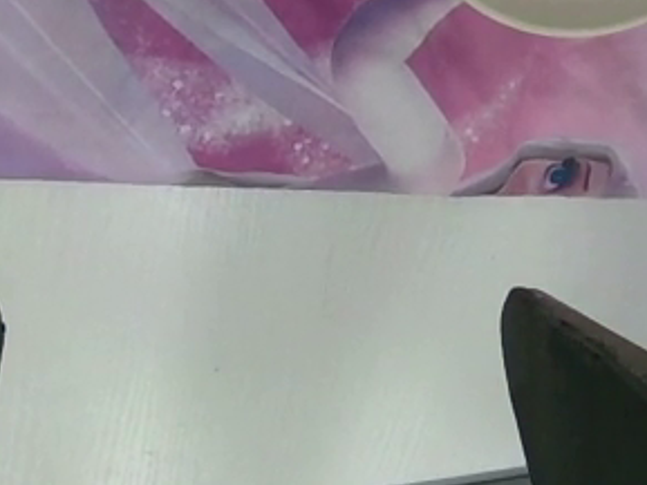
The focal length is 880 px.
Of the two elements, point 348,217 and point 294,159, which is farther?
point 348,217

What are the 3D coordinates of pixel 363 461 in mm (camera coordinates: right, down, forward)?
(18, 103, 420)

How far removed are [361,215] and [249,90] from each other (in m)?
0.081

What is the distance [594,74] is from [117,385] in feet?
0.733

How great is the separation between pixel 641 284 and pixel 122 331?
10.44 inches

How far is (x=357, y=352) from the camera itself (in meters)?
0.381

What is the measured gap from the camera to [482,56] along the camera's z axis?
1.057 feet

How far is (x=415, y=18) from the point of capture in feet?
0.989

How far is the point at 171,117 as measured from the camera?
0.277 metres

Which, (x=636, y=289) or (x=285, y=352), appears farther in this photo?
(x=636, y=289)

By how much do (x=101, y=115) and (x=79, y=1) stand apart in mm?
37

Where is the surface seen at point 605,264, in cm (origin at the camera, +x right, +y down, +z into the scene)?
(13.2, 1.0, 42.8)

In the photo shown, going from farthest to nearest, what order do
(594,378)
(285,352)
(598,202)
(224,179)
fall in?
(598,202), (285,352), (224,179), (594,378)

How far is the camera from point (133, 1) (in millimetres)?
254

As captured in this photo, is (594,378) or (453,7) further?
(453,7)

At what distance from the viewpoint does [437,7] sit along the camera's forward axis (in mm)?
304

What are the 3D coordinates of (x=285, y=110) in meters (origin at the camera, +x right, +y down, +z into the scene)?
(-0.013, -0.045, 0.295)

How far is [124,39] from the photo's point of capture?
0.259m

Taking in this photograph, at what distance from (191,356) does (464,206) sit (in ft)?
0.417

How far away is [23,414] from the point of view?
0.317 m

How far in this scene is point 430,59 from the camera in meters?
0.312

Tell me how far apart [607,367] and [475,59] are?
0.228 m

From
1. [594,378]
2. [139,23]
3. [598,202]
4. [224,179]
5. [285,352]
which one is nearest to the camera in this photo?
[594,378]
